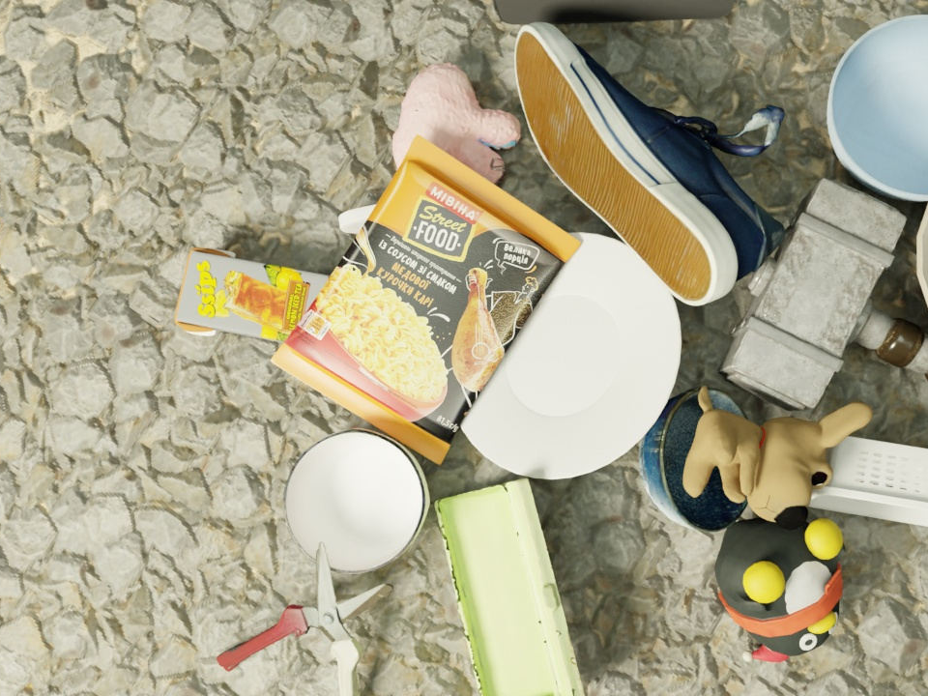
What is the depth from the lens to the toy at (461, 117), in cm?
76.8
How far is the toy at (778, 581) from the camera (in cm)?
69.7
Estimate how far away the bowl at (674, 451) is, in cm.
71.7
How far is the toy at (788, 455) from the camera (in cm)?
66.8
